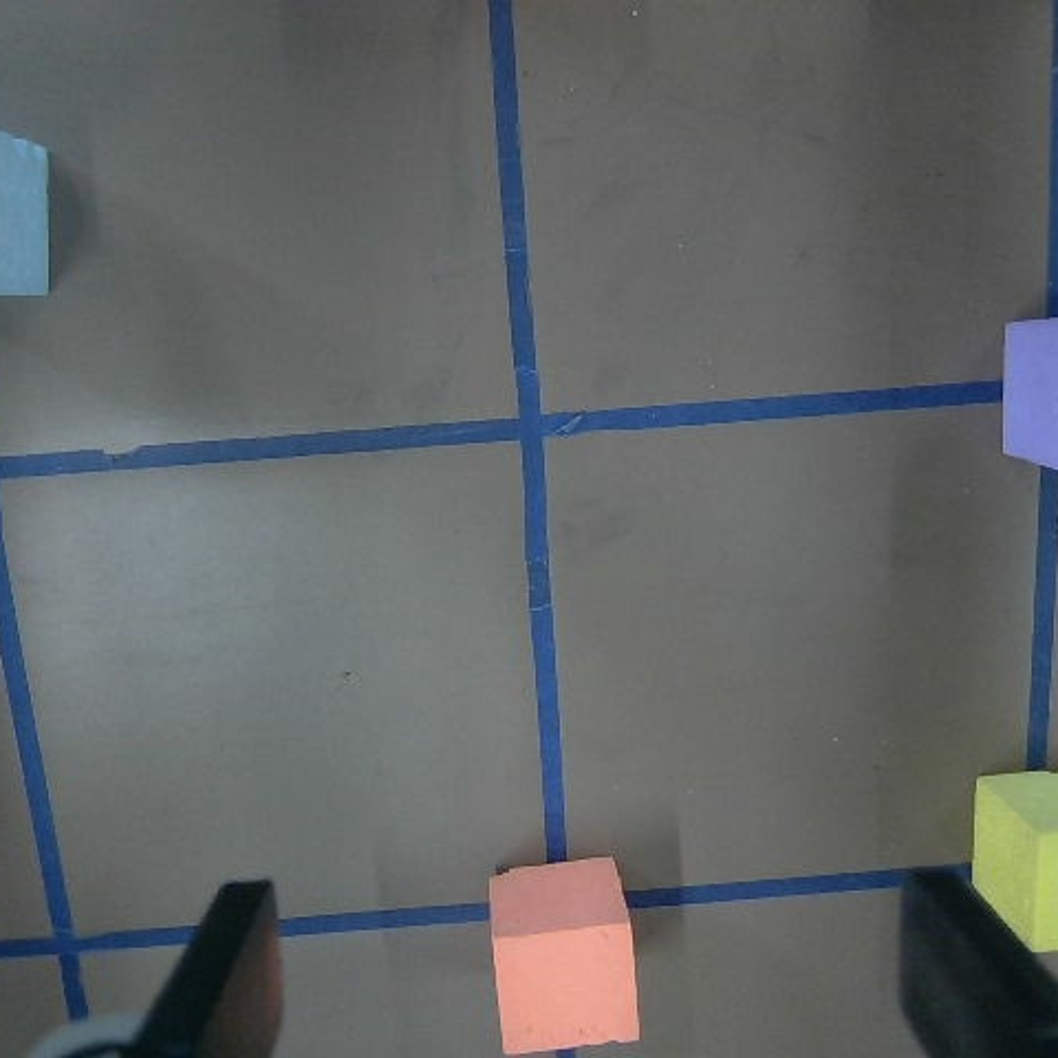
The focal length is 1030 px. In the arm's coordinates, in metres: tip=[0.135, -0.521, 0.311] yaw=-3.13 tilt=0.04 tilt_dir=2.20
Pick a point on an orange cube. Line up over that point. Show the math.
Orange cube: at (563, 942)
Going straight down, the gripper lands at: (518, 557)
Gap right in the picture ~ 0.014 m
Gap up in the picture ~ -0.160 m
Picture right, in the arm's axes = (cos(yaw), sin(yaw)) = (cos(-3.13), sin(-3.13)) = (-1.000, -0.012)
Picture up, in the arm's axes = (-sin(yaw), cos(yaw)) = (0.012, -1.000)
Move = gap right * picture right + gap up * picture up = 0.014 * (-1.000, -0.012) + (-0.160) * (0.012, -1.000) = (-0.016, 0.160) m
Goal = tip + move = (0.135, -0.521) + (-0.016, 0.160) = (0.119, -0.361) m
Distance to move = sqrt((-0.016)**2 + 0.160**2) = 0.161 m
Lined up already (within 0.02 m)? 0.161 >= 0.02, so no
